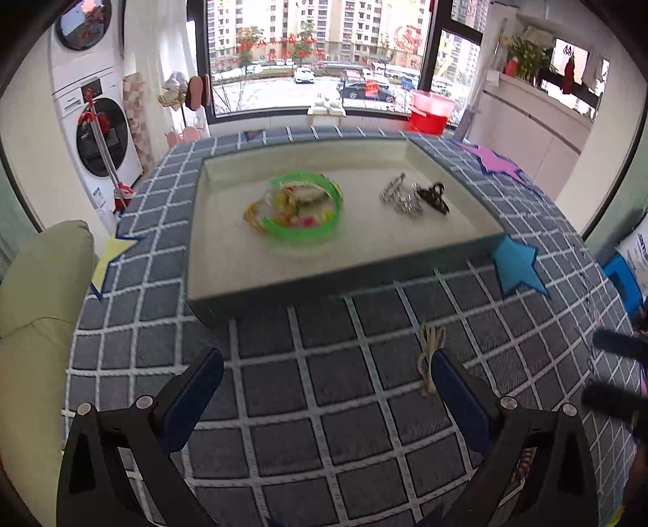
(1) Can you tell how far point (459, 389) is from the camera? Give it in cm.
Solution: About 7.7 cm.
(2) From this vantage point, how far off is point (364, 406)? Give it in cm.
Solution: Depth: 13.8 cm.
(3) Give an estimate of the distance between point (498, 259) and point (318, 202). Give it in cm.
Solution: Approximately 20.2 cm.
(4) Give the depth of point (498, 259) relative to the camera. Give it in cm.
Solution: About 22.4 cm from the camera.
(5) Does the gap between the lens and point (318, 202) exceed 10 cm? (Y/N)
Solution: Y.
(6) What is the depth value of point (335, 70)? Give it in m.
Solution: Somewhere near 1.442 m.
